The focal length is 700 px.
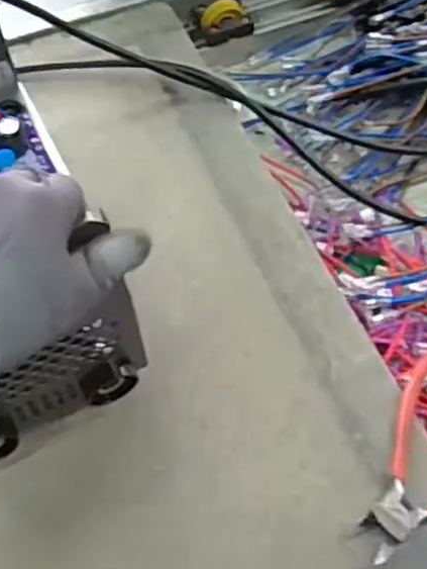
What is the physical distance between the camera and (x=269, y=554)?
46.6 cm

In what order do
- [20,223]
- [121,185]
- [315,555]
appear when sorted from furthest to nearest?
[121,185], [315,555], [20,223]

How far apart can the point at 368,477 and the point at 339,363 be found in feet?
0.26

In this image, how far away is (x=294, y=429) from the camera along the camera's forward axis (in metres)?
0.50

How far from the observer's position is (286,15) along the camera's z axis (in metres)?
0.76

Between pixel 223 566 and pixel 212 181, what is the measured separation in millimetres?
297

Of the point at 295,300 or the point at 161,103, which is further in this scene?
the point at 161,103

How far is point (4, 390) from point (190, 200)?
0.24m

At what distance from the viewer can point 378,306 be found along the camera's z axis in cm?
60.8

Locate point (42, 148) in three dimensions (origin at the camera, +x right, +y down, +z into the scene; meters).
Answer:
(-0.111, -0.089, 0.444)

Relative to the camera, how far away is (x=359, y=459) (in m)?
0.49

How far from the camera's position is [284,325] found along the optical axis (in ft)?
1.77

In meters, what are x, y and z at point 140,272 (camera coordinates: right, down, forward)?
(-0.058, -0.010, 0.556)

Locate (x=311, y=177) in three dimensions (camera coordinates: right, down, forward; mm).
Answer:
(94, -105, 685)

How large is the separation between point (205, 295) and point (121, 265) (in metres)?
0.20

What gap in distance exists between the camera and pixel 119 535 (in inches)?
18.35

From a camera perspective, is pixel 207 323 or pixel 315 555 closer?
pixel 315 555

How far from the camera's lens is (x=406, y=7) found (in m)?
0.75

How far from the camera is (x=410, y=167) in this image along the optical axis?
0.71 meters

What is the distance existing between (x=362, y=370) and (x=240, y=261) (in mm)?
124

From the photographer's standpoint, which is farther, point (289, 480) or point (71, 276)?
point (289, 480)

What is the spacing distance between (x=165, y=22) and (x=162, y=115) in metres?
0.13

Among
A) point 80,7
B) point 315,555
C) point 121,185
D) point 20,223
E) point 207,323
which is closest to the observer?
point 20,223
